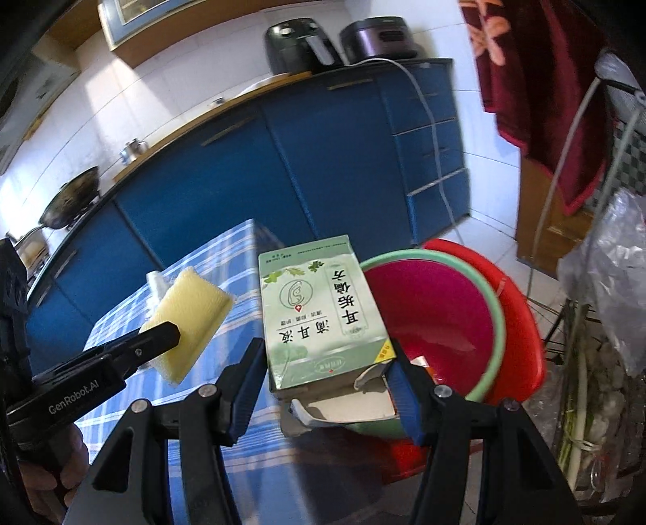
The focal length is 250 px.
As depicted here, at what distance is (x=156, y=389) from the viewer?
0.222 m

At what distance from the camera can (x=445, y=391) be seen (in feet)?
0.236

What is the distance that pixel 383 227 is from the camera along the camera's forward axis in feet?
2.906

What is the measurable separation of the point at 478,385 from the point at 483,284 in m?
0.124

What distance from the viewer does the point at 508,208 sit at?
0.823 meters

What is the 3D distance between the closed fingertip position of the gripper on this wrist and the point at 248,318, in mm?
149

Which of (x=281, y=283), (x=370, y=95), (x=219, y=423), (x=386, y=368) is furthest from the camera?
(x=370, y=95)

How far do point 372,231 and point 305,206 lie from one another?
0.282 meters

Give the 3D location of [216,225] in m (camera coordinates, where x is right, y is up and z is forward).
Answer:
(-0.300, 0.153, 0.632)

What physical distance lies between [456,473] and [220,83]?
4.100ft

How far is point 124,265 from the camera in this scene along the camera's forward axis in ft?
1.815

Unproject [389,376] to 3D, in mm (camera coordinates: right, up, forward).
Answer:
(29, -42, 100)

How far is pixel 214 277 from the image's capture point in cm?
34.6

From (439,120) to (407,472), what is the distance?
1076 mm

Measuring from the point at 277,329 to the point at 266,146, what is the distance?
2.015 feet

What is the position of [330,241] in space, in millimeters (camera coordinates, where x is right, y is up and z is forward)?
(4, 23, 143)

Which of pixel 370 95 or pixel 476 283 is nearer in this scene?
pixel 476 283

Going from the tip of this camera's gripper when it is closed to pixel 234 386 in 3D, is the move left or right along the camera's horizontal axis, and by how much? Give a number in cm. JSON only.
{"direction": "left", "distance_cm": 3.3}

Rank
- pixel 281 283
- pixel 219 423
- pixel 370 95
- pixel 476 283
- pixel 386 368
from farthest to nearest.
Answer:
pixel 370 95 > pixel 476 283 > pixel 281 283 > pixel 386 368 > pixel 219 423

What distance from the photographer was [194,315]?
16.6cm

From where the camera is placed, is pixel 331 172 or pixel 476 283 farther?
pixel 331 172

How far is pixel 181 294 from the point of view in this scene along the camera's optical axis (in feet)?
0.556

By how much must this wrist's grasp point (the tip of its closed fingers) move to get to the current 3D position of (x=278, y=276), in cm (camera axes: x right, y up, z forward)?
(-2.6, 3.9, 0.3)

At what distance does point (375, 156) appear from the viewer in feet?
2.364

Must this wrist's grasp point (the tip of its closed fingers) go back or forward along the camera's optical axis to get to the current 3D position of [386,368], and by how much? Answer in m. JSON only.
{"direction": "back", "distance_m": 0.029}

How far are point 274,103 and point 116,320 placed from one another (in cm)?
65.4
